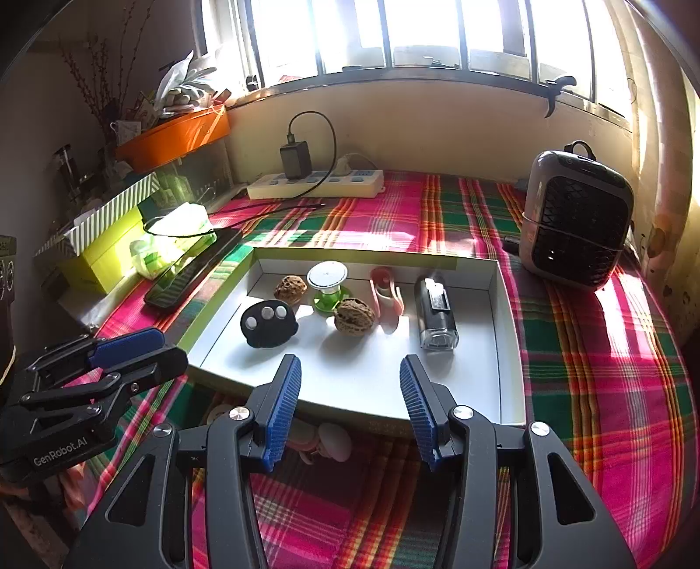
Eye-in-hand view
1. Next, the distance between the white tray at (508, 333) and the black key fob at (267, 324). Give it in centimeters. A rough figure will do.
18 cm
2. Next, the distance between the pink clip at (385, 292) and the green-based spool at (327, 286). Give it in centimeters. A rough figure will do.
5 cm
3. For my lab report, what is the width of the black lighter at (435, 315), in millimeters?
28 mm
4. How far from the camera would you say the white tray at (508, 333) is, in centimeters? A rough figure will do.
16 cm
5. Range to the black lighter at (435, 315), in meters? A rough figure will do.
0.19 m
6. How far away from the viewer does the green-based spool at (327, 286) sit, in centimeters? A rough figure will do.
21 cm
